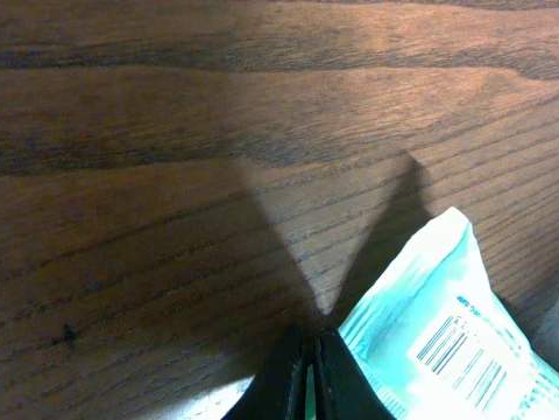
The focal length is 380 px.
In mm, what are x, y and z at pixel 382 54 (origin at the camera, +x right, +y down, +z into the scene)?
(26, -39, 93)

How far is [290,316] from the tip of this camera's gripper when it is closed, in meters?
0.008

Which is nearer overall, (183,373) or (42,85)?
(42,85)

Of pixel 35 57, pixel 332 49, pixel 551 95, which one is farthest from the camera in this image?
pixel 551 95

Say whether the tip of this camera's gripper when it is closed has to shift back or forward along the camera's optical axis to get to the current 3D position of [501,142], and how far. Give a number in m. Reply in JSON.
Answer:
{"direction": "forward", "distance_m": 0.021}

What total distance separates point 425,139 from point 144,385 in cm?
9.4

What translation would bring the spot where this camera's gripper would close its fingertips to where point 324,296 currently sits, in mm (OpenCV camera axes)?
(6, -11, 6)

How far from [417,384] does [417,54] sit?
8.9 cm

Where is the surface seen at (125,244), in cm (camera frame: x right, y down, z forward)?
(-3.1, 0.7, 7.9)

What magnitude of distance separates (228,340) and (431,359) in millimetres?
57

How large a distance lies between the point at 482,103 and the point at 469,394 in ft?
0.286

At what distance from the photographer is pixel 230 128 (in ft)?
0.271

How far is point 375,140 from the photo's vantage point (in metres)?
0.097

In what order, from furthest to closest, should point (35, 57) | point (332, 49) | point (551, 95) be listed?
1. point (551, 95)
2. point (332, 49)
3. point (35, 57)

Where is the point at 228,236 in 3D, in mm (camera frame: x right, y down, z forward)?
(-11, 6, 87)

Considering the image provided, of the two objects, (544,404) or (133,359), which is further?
(544,404)

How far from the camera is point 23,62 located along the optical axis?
6.7 centimetres

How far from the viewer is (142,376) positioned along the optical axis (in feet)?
0.281

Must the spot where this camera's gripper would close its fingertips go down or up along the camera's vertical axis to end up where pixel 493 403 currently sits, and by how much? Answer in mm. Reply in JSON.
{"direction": "down", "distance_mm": 26}

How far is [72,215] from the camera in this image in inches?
2.93

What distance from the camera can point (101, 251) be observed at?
0.255 feet

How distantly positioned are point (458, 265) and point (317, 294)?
0.045m

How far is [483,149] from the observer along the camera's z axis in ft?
0.372

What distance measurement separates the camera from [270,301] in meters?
0.095

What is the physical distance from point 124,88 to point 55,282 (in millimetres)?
40

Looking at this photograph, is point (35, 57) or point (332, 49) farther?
point (332, 49)

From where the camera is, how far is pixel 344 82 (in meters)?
0.090
